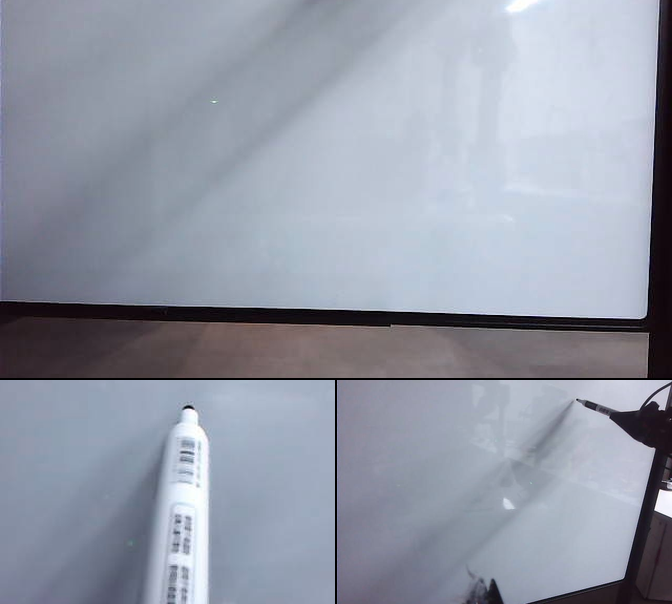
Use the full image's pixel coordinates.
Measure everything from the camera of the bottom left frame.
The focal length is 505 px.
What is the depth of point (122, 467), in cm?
18.9
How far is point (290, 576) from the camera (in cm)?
19.0
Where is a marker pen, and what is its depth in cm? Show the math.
Location: (173, 556)
Edges: (149, 558), (208, 565)
Span in pixels = sqrt((208 - 149)**2 + (565 - 558)**2) = 59 px
Physical span ~ 1.3 cm
Distance = focal length * physical span / span in pixels = 505 * 1.3 / 59 = 11.1 cm
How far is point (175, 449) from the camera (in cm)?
13.7
